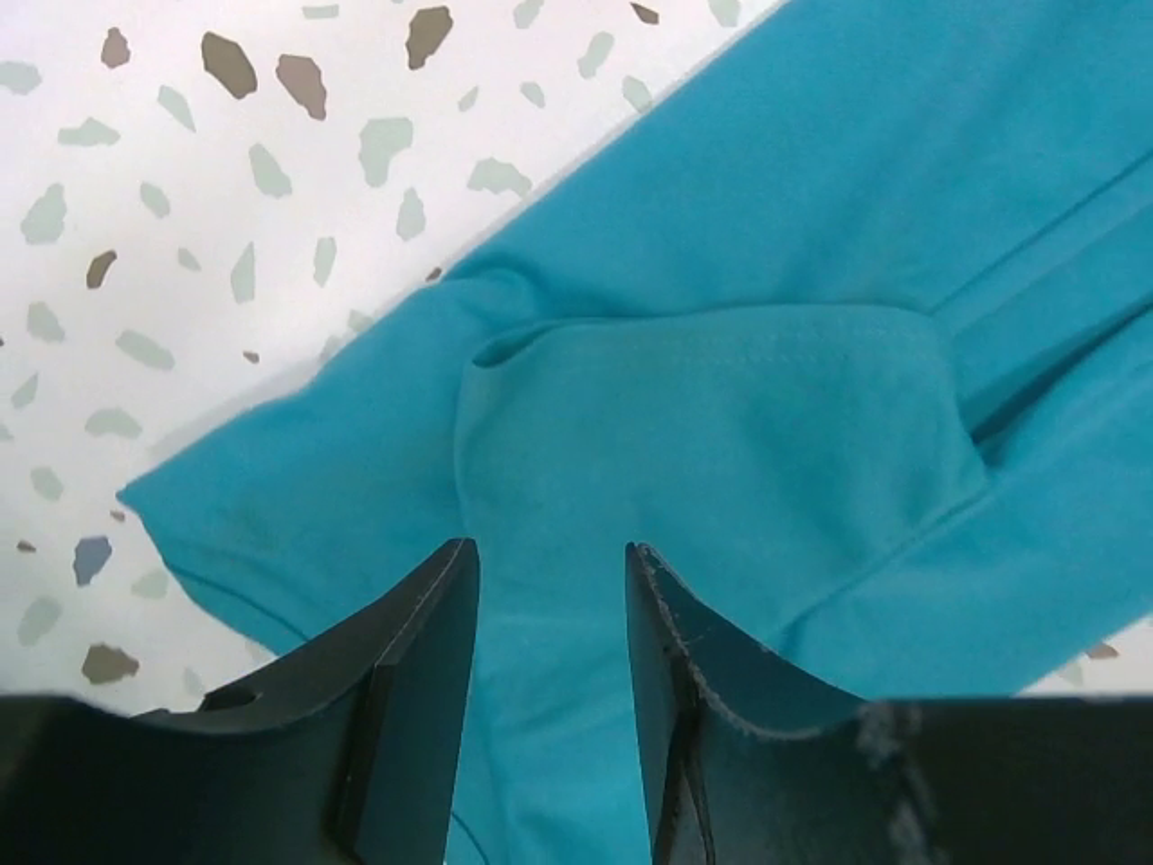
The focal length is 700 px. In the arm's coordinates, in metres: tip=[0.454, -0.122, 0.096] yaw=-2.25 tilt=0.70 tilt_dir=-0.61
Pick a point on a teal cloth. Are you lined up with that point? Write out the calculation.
Teal cloth: at (815, 343)
Going straight down, the gripper lands at: (572, 479)
Offset right in the image ≈ 0.073 m
Offset up in the image ≈ 0.043 m
Image right, in the arm's axes = (cos(yaw), sin(yaw)) = (cos(-2.25), sin(-2.25)) = (-0.628, -0.778)
Image up, in the arm's axes = (-sin(yaw), cos(yaw)) = (0.778, -0.628)
Move = offset right · image right + offset up · image up = 0.073 · (-0.628, -0.778) + 0.043 · (0.778, -0.628) = (-0.012, -0.084) m
Target = tip + move = (0.454, -0.122) + (-0.012, -0.084) = (0.442, -0.206) m
Distance to move = √((-0.012)² + (-0.084)²) = 0.085 m
Lined up (within 0.02 m)? 0.085 ≥ 0.02, so no
